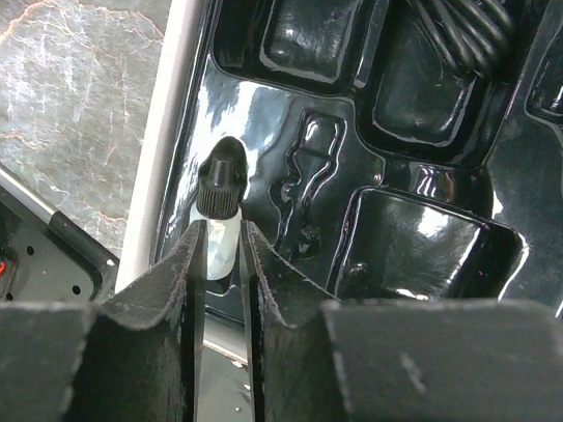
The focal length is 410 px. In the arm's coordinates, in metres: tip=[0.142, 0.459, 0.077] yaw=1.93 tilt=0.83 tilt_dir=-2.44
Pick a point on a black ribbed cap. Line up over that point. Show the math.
Black ribbed cap: at (222, 197)
Going straight down, the gripper lands at: (230, 226)
Gap right in the picture ≈ -0.002 m
Gap up in the picture ≈ 0.011 m
Picture right, in the arm's axes = (cos(yaw), sin(yaw)) = (cos(1.93), sin(1.93)) = (-0.352, 0.936)
Picture up, in the arm's axes = (-sin(yaw), cos(yaw)) = (-0.936, -0.352)
Move = gap right × picture right + gap up × picture up = -0.002 × (-0.352, 0.936) + 0.011 × (-0.936, -0.352) = (-0.010, -0.006) m
Goal = tip + move = (0.142, 0.459) + (-0.010, -0.006) = (0.132, 0.453) m
Distance to move = √((-0.010)² + (-0.006)²) = 0.012 m
Lined up already (within 0.02 m)? 0.012 < 0.02, so yes
